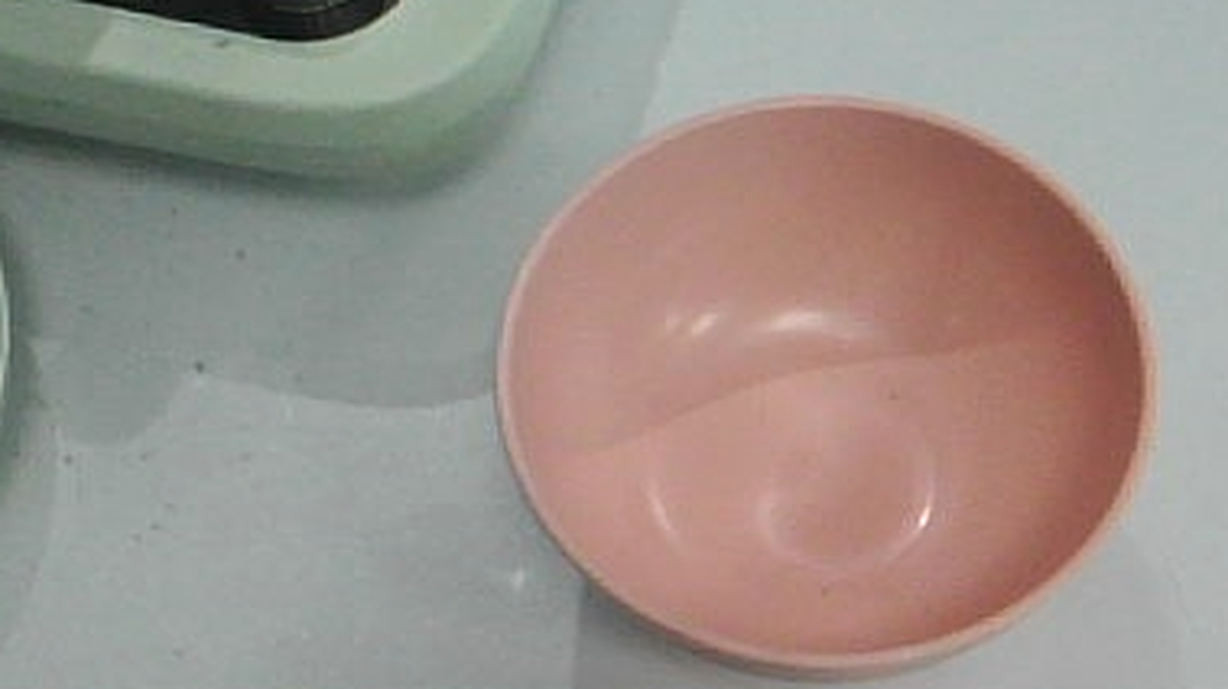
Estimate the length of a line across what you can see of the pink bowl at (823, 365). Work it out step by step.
Physical size ≈ 12.8 cm
Edges: (611, 594), (1034, 171)
Size in pixels = √((1034 − 611)² + (594 − 171)²) = 598 px
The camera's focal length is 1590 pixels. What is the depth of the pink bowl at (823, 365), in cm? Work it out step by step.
Distance = focal length × physical size / size in pixels = 1590 × 12.8 / 598 = 34.0 cm
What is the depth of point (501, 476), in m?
0.369
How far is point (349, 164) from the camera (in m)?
0.366
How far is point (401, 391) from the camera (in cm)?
37.9
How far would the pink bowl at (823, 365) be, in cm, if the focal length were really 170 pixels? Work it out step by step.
Distance = focal length × physical size / size in pixels = 170 × 12.8 / 598 = 3.6 cm
